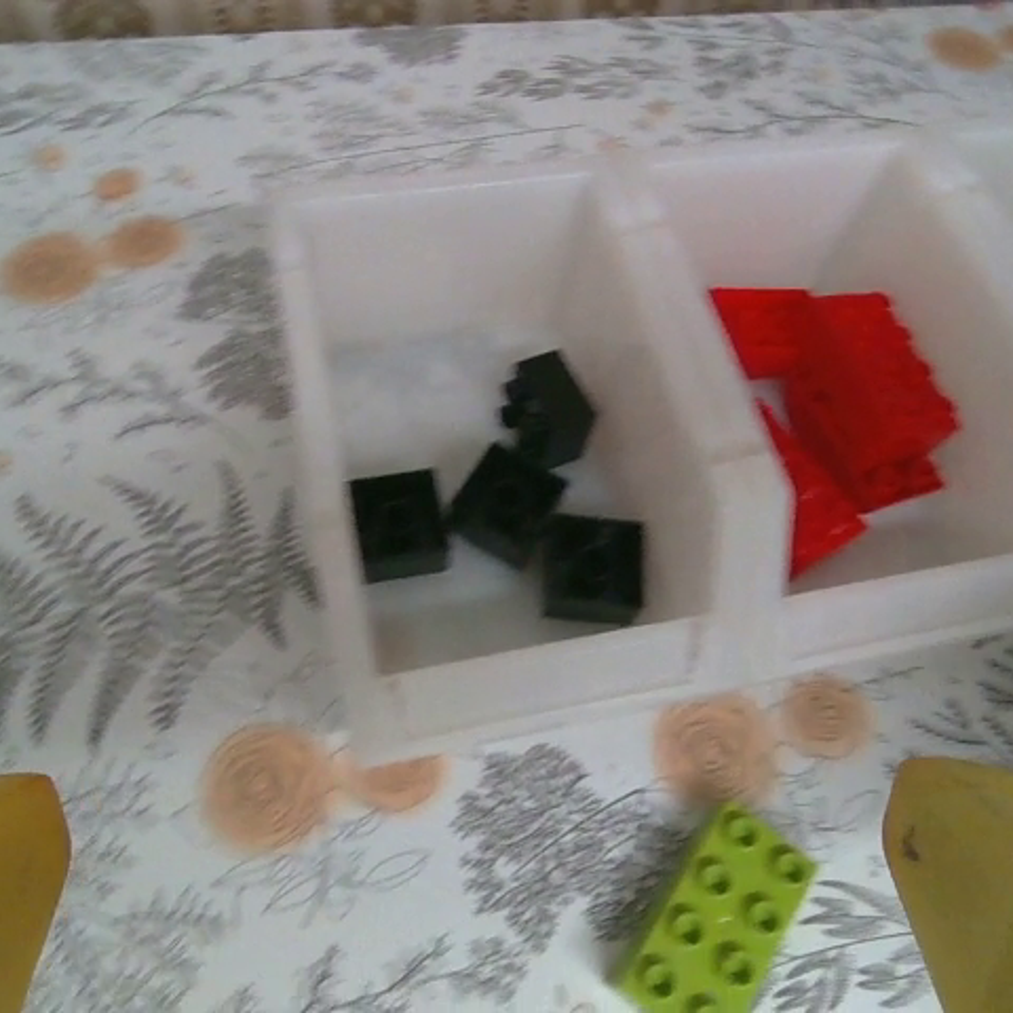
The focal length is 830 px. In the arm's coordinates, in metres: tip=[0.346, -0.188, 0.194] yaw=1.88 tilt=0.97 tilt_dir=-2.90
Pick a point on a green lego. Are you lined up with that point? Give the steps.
Green lego: pixel (716, 912)
Spot straight below the gripper: (421, 912)
Gap right in the picture ≈ 0.084 m
Gap up in the picture ≈ -0.001 m
Picture right, in the arm's axes = (cos(yaw), sin(yaw)) = (cos(1.88), sin(1.88)) = (-0.304, 0.953)
Picture up, in the arm's axes = (-sin(yaw), cos(yaw)) = (-0.953, -0.304)
Move = gap right * picture right + gap up * picture up = 0.084 * (-0.304, 0.953) + (-0.001) * (-0.953, -0.304) = (-0.025, 0.080) m
Goal = tip + move = (0.346, -0.188) + (-0.025, 0.080) = (0.321, -0.108) m
Length of the move = sqrt((-0.025)^2 + 0.080^2) = 0.084 m
Lined up (within 0.02 m)? 0.084 >= 0.02, so no
